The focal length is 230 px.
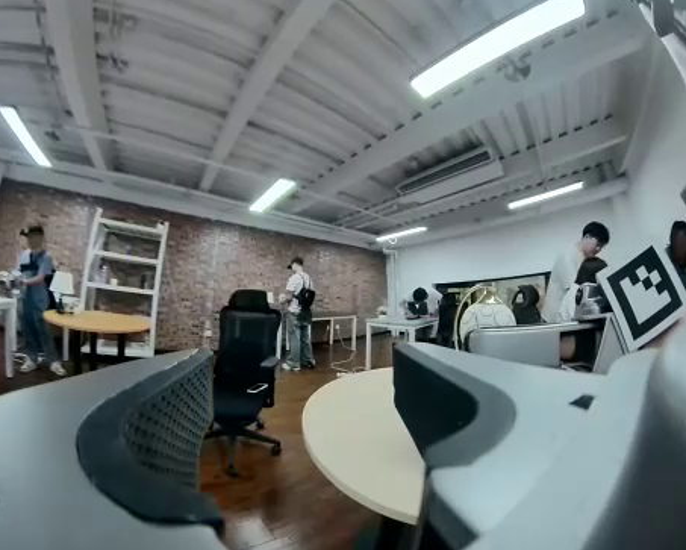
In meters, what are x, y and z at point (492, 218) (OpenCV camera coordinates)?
(3.335, -1.108, 4.609)

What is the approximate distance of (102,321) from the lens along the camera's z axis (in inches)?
52.79

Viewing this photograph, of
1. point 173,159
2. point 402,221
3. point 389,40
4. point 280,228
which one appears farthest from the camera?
point 402,221

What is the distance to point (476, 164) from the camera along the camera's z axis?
8.521 ft

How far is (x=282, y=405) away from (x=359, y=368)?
167.7cm

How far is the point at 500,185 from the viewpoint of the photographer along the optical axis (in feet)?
12.840

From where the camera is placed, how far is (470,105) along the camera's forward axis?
1756 millimetres

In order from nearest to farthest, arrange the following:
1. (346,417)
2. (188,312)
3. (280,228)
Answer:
(346,417) < (188,312) < (280,228)

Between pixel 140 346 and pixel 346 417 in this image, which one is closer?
pixel 346 417

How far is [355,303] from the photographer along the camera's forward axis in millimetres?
6136

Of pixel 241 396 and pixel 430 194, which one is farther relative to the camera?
pixel 430 194

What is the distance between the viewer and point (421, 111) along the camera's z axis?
2089 mm

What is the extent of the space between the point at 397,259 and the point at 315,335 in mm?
3288

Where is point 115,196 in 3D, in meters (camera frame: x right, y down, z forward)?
(-3.556, -1.107, 2.396)

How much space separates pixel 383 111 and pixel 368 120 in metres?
0.216

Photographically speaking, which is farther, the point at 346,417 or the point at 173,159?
the point at 173,159

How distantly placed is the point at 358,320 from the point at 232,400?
5.036 meters

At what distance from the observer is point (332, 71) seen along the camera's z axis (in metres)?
1.536

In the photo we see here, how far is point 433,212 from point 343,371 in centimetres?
416.4

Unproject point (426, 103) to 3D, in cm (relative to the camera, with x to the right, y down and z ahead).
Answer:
(94.9, -174.4, 196.8)

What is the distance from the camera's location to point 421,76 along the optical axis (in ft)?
3.530

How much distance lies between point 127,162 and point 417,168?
4685mm

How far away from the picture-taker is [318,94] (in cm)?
180.6
